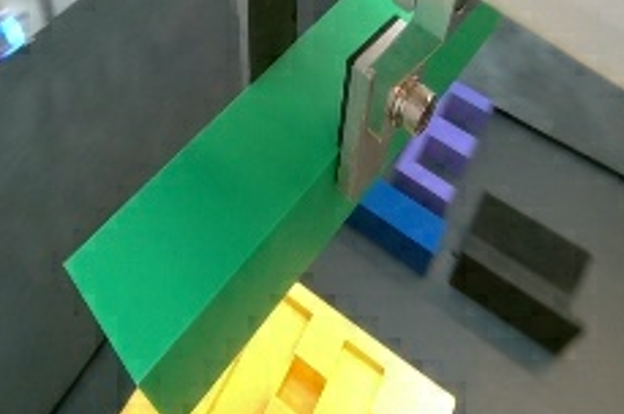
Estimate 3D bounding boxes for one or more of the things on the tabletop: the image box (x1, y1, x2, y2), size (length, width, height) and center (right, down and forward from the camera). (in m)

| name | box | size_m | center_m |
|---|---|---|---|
| black block | [450, 193, 591, 351] | [0.116, 0.091, 0.048] | [0.222, 0.050, 0.465] |

